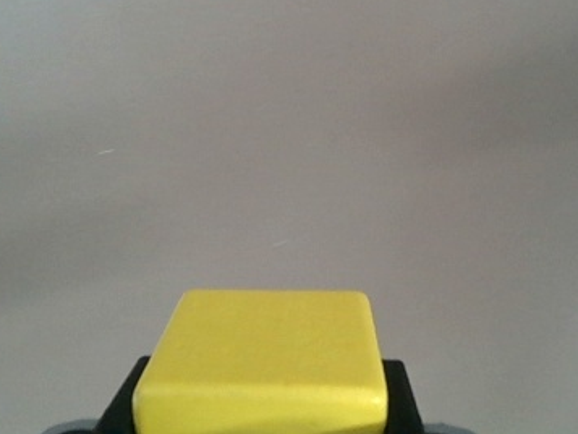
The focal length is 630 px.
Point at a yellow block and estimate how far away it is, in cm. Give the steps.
Location: (259, 399)
Opposite edges: (136, 421), (384, 421)
Size in the image = 384 − 136 = 248 px
Actual size ≈ 5.1 cm
Depth = focal length × actual size / size in the image = 630 × 5.1 / 248 = 13.0 cm
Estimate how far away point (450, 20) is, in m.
0.445
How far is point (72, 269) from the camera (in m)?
0.513
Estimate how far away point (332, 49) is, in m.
0.450
